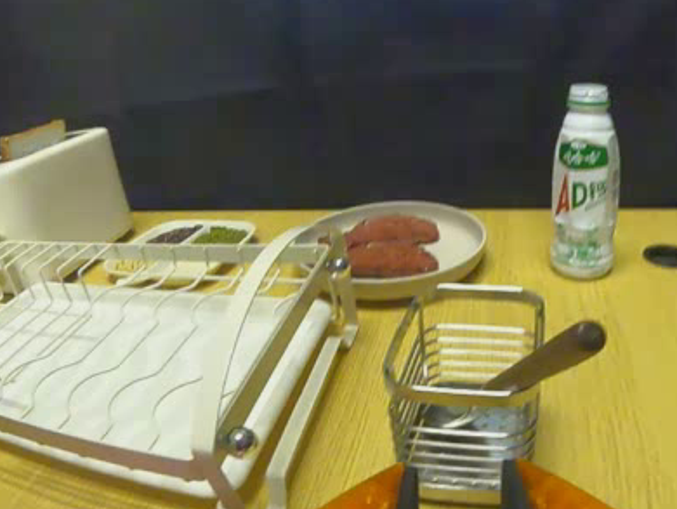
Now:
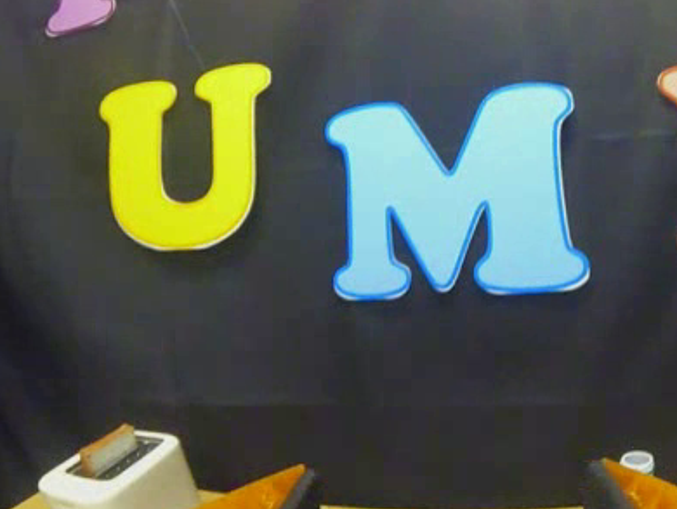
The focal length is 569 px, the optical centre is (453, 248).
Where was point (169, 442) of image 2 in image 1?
[95, 132]
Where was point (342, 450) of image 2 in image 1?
[284, 143]
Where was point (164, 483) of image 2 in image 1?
[82, 177]
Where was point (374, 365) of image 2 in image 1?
[315, 47]
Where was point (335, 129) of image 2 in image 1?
out of view
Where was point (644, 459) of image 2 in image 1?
[595, 91]
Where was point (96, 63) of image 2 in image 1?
out of view
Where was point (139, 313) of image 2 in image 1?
[90, 32]
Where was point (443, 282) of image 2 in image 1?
out of view
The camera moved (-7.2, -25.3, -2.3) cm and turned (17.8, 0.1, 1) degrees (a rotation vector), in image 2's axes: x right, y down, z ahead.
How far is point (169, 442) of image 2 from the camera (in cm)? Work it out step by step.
Same point in image 1: (95, 132)
Lens distortion: too large to triangulate
Depth by eye ~ 63.3 cm
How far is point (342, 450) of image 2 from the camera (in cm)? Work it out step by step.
Same point in image 1: (284, 143)
Lens distortion: too large to triangulate
Depth by eye ~ 75.7 cm
